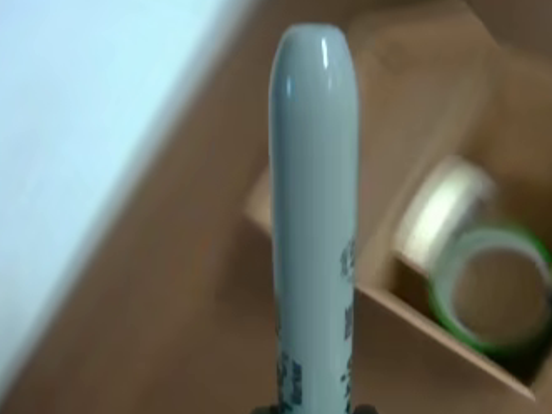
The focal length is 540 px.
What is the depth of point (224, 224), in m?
0.530
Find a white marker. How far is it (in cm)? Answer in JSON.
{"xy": [312, 77], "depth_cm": 6.3}
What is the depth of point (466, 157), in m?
0.464
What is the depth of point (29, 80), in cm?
42.8
